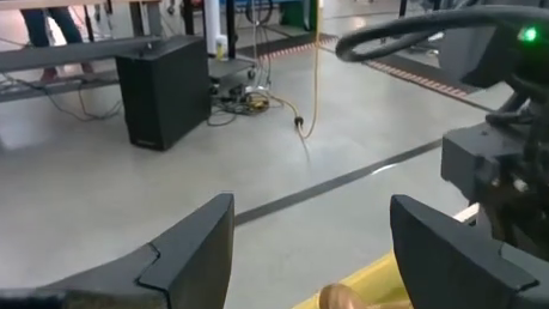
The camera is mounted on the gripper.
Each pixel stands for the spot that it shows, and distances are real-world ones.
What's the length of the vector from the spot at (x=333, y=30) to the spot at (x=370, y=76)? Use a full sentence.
Measured point to point, the spot at (x=333, y=30) and the spot at (x=370, y=76) are 58.7 inches apart.

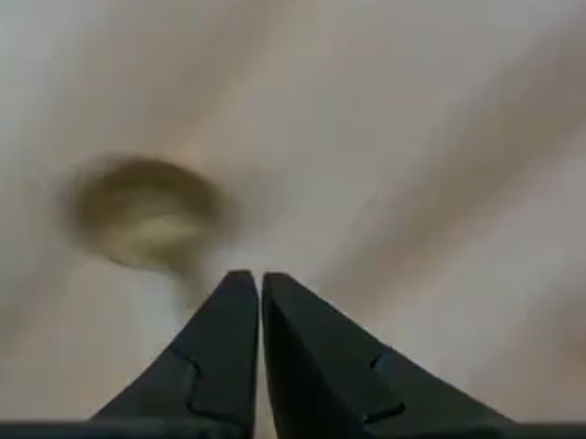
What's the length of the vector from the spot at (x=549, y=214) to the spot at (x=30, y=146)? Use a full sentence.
Measured point to point, the spot at (x=549, y=214) and the spot at (x=30, y=146) are 5.0 inches apart.

